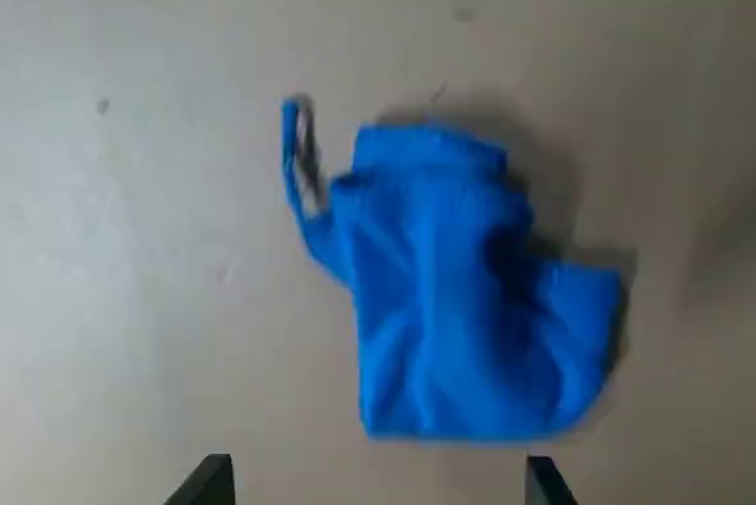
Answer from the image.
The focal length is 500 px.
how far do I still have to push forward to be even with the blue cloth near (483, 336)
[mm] 33 mm
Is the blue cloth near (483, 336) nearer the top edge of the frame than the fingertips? yes
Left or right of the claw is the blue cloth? right
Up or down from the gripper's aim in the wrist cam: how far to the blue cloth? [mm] 33 mm up
